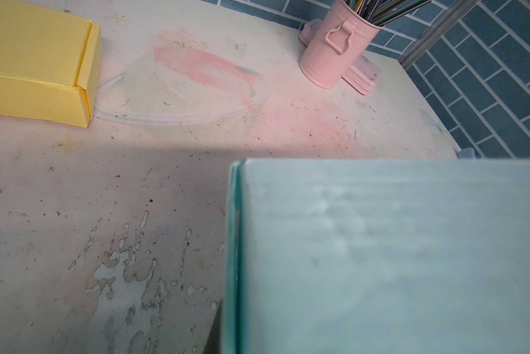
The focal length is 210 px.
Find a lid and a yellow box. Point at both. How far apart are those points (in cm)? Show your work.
Lid: at (10, 37), depth: about 19.1 cm
Yellow box: at (25, 51), depth: about 19.0 cm
Offset across the image: about 1.9 cm
Depth offset = 19.1 - 19.0 = 0.1 cm
Distance = sqrt(offset across the image^2 + depth offset^2) = sqrt(1.9^2 + 0.1^2) = 1.9 cm
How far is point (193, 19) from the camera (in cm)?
37.9
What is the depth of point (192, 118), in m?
0.28
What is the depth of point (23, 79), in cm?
17.8
